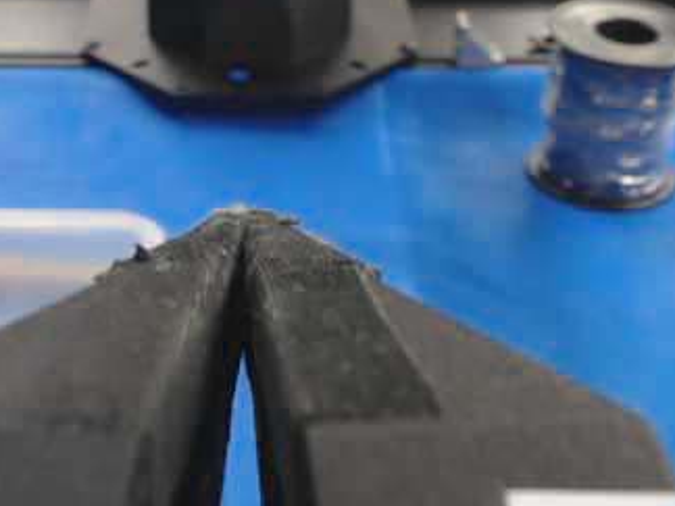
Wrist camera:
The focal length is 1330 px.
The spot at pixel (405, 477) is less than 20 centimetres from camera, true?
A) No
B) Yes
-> B
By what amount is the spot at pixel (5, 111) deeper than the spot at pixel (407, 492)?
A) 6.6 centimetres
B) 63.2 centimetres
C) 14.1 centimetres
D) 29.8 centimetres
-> B
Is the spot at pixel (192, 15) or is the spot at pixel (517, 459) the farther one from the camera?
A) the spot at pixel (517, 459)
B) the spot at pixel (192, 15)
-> B
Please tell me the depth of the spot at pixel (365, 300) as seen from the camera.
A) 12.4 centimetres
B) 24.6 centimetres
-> A
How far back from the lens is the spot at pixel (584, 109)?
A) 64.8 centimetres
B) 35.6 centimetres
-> A
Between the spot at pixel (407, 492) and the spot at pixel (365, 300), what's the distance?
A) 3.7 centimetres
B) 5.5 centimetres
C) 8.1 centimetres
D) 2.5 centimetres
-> A
